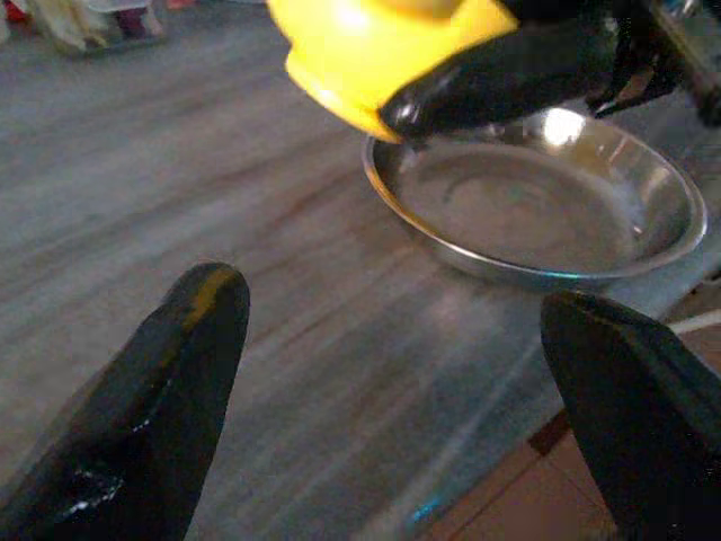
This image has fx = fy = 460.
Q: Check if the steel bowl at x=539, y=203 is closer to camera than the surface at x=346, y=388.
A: No.
